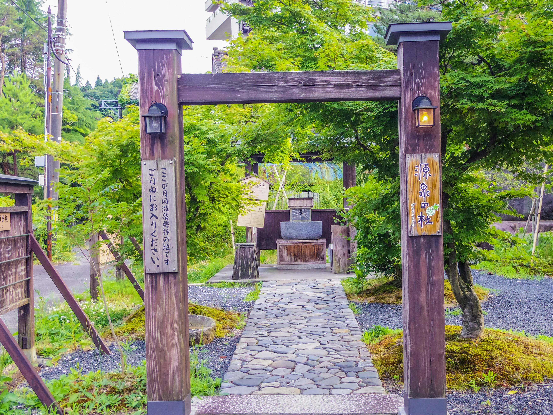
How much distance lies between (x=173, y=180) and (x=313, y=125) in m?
2.14

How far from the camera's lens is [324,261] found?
10484mm

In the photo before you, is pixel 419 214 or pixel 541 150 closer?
pixel 419 214

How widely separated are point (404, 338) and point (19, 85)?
22600 millimetres

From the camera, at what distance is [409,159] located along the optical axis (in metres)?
2.92

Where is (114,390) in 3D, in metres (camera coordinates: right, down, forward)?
(-1.35, 1.52, 3.61)

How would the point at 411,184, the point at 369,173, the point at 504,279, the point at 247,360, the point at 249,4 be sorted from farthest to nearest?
the point at 249,4 > the point at 504,279 > the point at 369,173 > the point at 247,360 > the point at 411,184

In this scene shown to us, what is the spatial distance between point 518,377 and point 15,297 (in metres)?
4.70

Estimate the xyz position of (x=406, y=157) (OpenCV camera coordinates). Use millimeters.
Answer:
(901, -348, 2930)

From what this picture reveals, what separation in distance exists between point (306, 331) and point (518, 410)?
2.76 meters

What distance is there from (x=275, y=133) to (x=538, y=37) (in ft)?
9.89

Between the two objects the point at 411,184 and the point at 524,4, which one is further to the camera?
the point at 524,4

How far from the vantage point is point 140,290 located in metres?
5.68

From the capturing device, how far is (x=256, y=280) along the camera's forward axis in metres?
9.03

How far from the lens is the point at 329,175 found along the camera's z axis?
1520 cm

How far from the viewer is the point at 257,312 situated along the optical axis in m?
6.44

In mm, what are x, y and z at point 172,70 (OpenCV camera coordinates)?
(-731, -961, 2988)

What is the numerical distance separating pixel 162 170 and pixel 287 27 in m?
5.59

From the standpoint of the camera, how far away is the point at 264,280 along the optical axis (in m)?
9.04

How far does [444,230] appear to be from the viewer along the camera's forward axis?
4.01 metres

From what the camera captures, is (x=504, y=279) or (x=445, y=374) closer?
(x=445, y=374)

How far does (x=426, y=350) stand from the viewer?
9.66 ft

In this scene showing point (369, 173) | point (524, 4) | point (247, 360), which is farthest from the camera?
point (369, 173)
